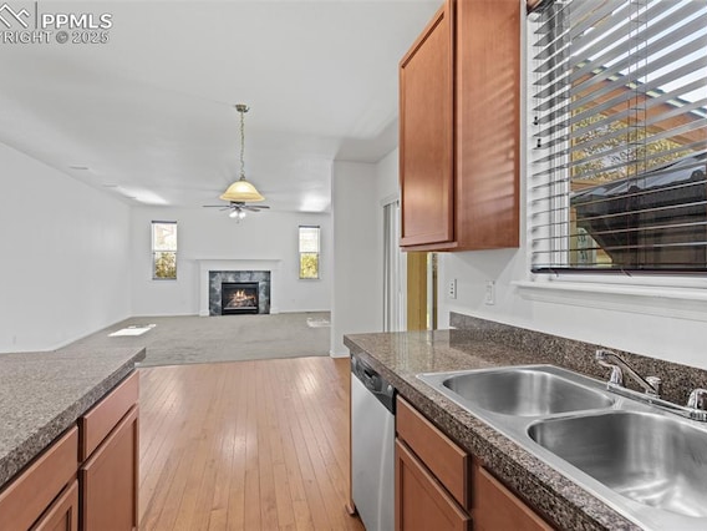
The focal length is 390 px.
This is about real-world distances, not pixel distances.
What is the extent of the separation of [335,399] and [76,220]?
5.71 m

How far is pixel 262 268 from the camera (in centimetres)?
1044

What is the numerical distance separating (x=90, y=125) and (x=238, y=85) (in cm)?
202

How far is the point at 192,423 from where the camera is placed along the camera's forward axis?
327 cm

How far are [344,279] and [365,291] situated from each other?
0.35m

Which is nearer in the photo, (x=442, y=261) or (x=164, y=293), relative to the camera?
(x=442, y=261)

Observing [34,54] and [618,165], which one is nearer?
[618,165]

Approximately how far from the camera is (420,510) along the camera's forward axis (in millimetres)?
1258

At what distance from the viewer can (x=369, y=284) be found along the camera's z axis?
218 inches

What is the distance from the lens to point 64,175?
6.15m

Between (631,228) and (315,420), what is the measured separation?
2.76 m

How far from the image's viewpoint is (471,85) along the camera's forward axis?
5.57 feet

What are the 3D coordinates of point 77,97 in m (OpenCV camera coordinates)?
(-2.39, -1.45, 3.38)

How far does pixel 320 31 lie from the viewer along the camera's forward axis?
244cm

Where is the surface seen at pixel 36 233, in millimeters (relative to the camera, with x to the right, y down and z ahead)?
(-4339, -435, 5342)

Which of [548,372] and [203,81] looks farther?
[203,81]

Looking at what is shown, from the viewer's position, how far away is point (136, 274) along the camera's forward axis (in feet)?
31.4

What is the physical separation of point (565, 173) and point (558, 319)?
64 cm

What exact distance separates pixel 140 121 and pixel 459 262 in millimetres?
3520

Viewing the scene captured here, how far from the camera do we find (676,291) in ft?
3.75

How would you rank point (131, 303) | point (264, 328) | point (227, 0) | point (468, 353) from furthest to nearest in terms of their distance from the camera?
point (131, 303) → point (264, 328) → point (227, 0) → point (468, 353)

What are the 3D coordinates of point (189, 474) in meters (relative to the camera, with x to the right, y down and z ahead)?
(-1.04, 1.33, 2.48)

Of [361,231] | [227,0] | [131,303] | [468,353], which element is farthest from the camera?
[131,303]
